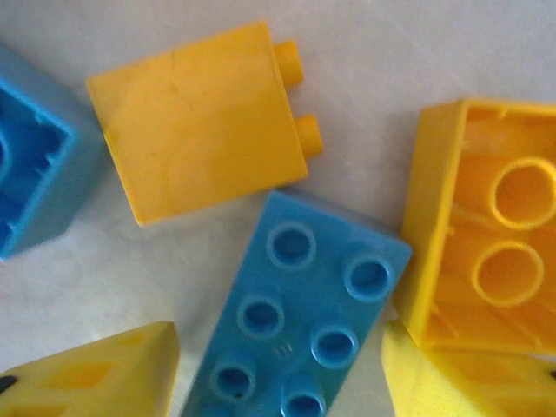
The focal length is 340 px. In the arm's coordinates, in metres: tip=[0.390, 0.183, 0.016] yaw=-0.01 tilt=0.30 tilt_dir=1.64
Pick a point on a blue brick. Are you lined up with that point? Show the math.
Blue brick: pixel (300, 334)
Going straight down, the gripper lands at: (279, 338)
Gap right in the image ≈ 0.005 m
Gap up in the image ≈ 0.011 m
Image right, in the arm's axes = (cos(yaw), sin(yaw)) = (cos(-0.01), sin(-0.01)) = (1.000, -0.010)
Image up, in the arm's axes = (-sin(yaw), cos(yaw)) = (0.010, 1.000)
Move = gap right × image right + gap up × image up = 0.005 × (1.000, -0.010) + 0.011 × (0.010, 1.000) = (0.005, 0.011) m
New position = tip + move = (0.390, 0.183) + (0.005, 0.011) = (0.395, 0.194) m
Distance to move = √(0.005² + 0.011²) = 0.012 m
Lined up (within 0.02 m)? 0.012 < 0.02, so yes
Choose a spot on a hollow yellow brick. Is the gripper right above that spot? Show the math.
Hollow yellow brick: pixel (486, 226)
Going straight down, the gripper lands at: (279, 338)
Gap right in the image ≈ 0.043 m
Gap up in the image ≈ 0.034 m
Image right, in the arm's axes = (cos(yaw), sin(yaw)) = (cos(-0.01), sin(-0.01)) = (1.000, -0.010)
Image up, in the arm's axes = (-sin(yaw), cos(yaw)) = (0.010, 1.000)
Move = gap right × image right + gap up × image up = 0.043 × (1.000, -0.010) + 0.034 × (0.010, 1.000) = (0.043, 0.034) m
New position = tip + move = (0.390, 0.183) + (0.043, 0.034) = (0.433, 0.217) m
Distance to move = √(0.043² + 0.034²) = 0.055 m
Lined up (within 0.02 m)? 0.055 ≥ 0.02, so no
